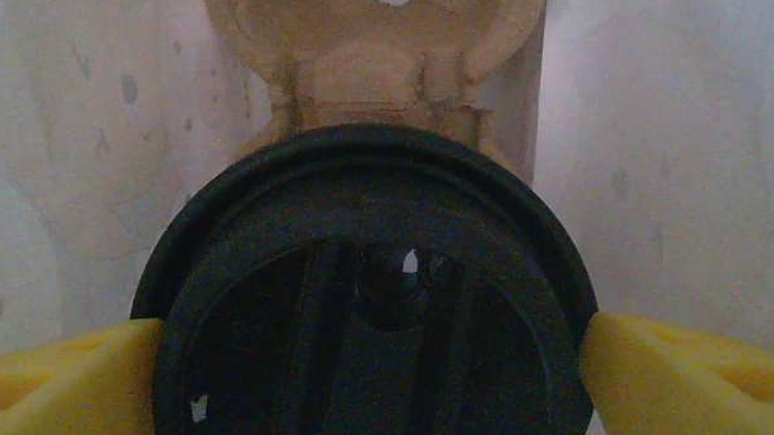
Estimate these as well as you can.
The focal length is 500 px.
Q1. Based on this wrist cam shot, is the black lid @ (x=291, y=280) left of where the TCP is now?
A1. yes

